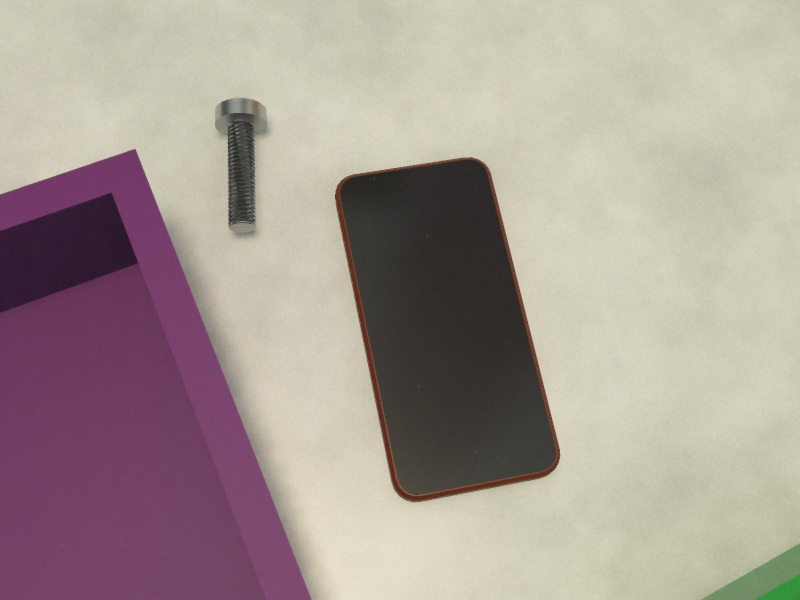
Let me know the depth of the phone @ (444,330). Measure in mm. Leave out the unit.
Answer:
464
I'd like the distance from the camera to the bolt @ (241,156). Measure in mm. Leave out the unit.
Answer:
474
Compute the depth of the spot at (398,462) in camera coordinates. Measure in mm. Leave out the unit.
Answer:
445
How far away does the spot at (538,475) sit from the point where this was shot? Measure in mm. Leave out the unit.
Answer:
448
please estimate depth for the spot at (462,532)
Measure in mm. Leave out the unit.
Answer:
446
